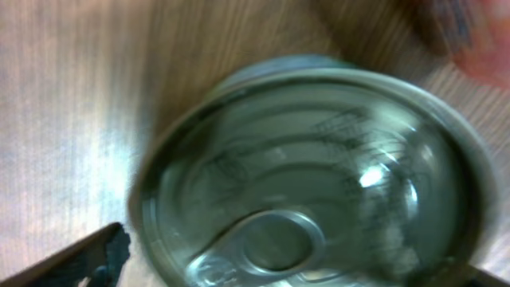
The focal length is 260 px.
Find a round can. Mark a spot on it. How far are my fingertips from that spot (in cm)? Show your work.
Where the fingertips would meet: pixel (252, 235), depth ≈ 9.5 cm
Round can: pixel (202, 187), depth ≈ 8.5 cm
Forward = object depth - fingertip depth = 8.5 - 9.5 = -1.0 cm
Right of the fingertips ≈ -1.6 cm
Down from the fingertips ≈ -1.9 cm
Distance = √(forward² + right² + down²) = √((-1.0)² + (-1.6)² + (-1.9)²) = 2.7 cm
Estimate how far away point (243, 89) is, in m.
0.07
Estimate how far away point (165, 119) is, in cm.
8.3
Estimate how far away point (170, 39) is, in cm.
7.3
